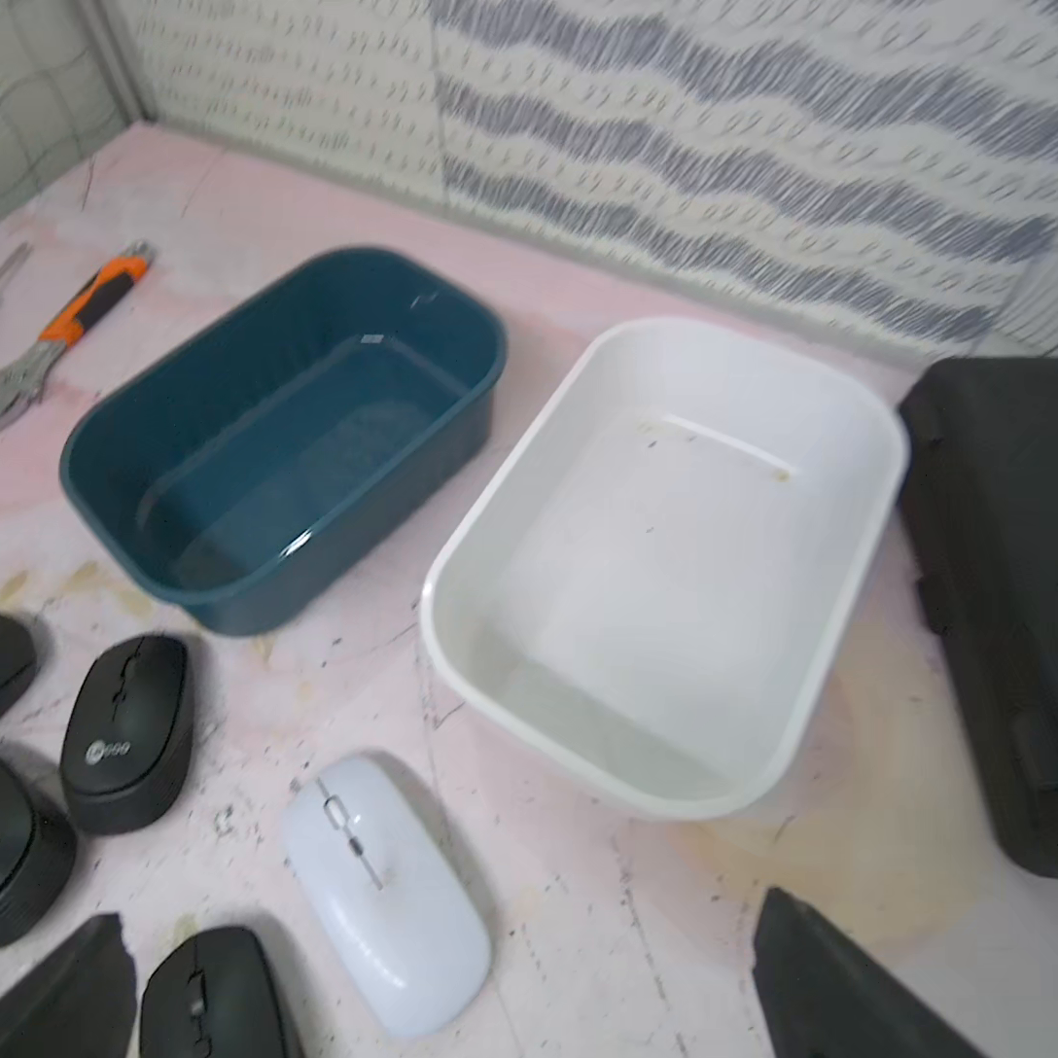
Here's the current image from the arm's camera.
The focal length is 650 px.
**Question:** Give me the width of the white mouse at 390,891, please. Answer in m.
**Answer:** 0.058

**Question:** How far away does the white mouse at 390,891 sit from the point where this was shot? Answer in m.
**Answer:** 0.275

**Question:** Which has the larger depth value, the white box or the black mouse at 221,1052?
**Answer:** white box

